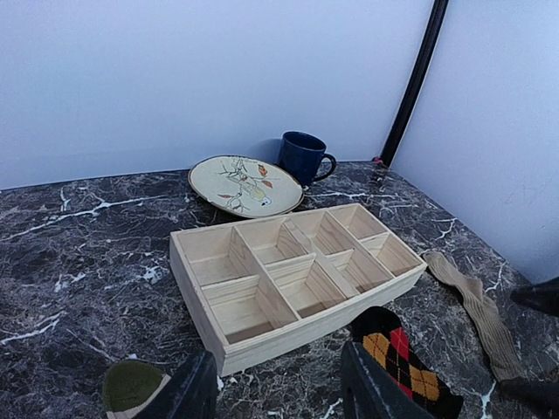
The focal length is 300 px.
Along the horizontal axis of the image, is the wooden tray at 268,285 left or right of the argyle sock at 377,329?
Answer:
left
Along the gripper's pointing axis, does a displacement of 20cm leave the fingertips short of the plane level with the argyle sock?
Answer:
no
